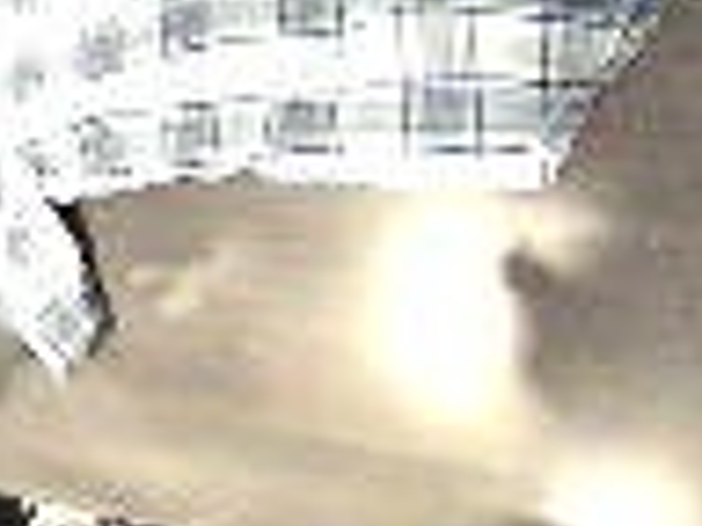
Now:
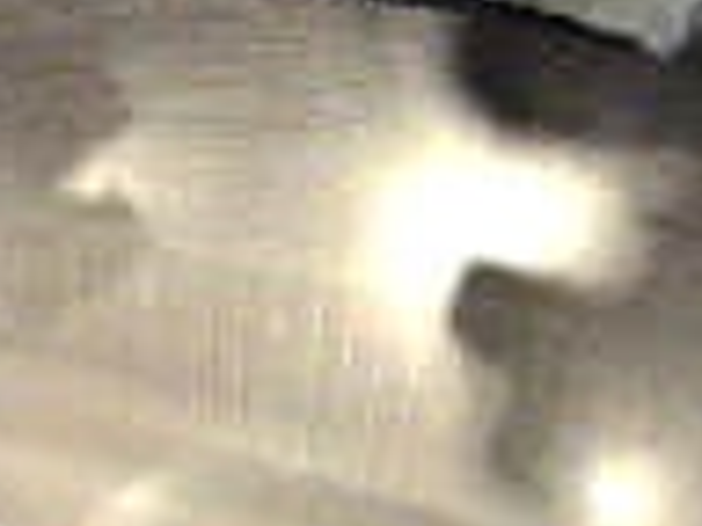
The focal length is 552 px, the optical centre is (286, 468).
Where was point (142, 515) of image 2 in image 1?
[246, 488]
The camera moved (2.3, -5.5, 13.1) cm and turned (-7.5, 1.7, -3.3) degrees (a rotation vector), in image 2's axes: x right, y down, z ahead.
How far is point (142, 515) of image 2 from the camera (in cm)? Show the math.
Same point in image 1: (246, 488)
Lens distortion: small
Corrected for the turn = (246, 488) rotated by (7.5, -1.7, 3.3) degrees = (230, 413)
Parallax in y = 413 - 515 = -102 px
Pixels from centre = 413 - 468 = -55 px
Depth = (focal length * move down - pixels from centre * move ahead) / parallax = (552 * (-5.5) - (-55) * 13.1) / (-102) = (-3036 - (-720.5)) / (-102) = -2315.5 / (-102) = 22.7 cm
